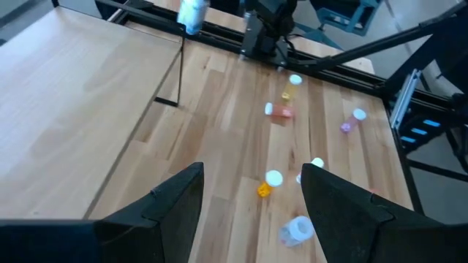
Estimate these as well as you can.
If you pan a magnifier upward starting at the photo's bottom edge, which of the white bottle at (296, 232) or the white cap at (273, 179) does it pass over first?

The white bottle.

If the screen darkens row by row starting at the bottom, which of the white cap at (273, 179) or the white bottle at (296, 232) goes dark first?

The white bottle.

